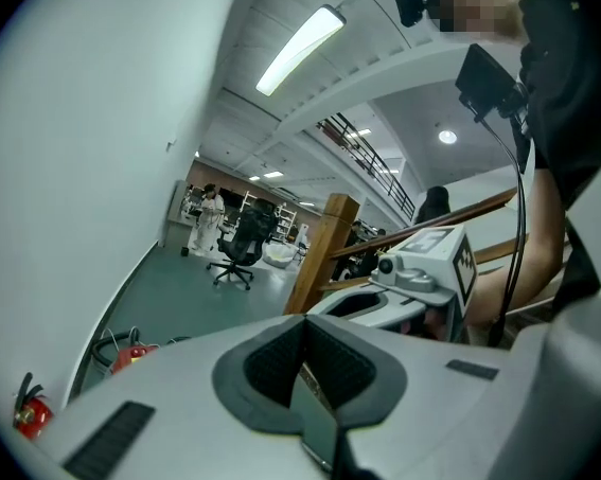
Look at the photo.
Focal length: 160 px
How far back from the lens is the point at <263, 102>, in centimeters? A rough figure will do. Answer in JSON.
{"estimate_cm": 196}
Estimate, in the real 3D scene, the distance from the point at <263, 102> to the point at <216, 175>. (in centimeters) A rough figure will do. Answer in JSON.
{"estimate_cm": 395}
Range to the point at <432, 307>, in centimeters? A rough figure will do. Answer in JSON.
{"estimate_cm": 10}
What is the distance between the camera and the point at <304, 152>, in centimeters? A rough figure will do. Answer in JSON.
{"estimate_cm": 278}
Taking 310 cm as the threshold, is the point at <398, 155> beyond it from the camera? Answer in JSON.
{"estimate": true}
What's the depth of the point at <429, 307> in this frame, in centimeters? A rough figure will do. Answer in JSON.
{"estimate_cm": 10}
